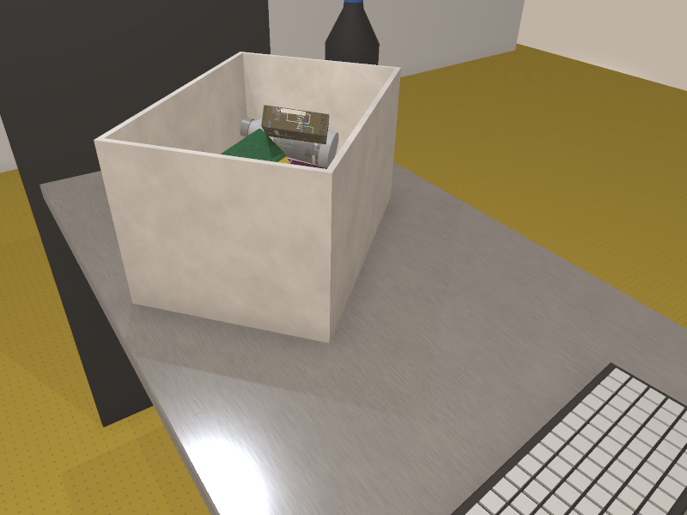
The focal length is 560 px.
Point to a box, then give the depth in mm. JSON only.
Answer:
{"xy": [294, 124], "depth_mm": 707}

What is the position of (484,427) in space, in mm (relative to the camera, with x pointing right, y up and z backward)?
(142, -172, -565)

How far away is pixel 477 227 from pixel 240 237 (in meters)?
0.428

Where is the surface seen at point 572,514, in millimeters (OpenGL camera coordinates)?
(192, -216, -472)

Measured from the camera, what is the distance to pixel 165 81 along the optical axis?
4.152 ft

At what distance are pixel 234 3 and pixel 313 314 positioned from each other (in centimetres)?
92.2

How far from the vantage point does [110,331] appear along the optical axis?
4.916 ft

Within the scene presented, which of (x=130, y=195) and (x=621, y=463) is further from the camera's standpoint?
(x=130, y=195)

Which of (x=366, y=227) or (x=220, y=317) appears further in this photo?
(x=366, y=227)

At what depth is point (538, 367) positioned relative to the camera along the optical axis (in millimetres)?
637

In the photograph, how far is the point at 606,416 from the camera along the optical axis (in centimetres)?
55.9

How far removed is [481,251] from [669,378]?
0.972 ft

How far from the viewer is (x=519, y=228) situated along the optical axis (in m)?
2.640

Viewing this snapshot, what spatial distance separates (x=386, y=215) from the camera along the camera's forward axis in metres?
0.916

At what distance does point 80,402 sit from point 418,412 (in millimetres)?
1465

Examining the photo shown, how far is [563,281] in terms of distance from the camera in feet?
2.548

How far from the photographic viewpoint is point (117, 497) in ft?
4.792

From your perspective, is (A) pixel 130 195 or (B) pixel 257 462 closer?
(B) pixel 257 462
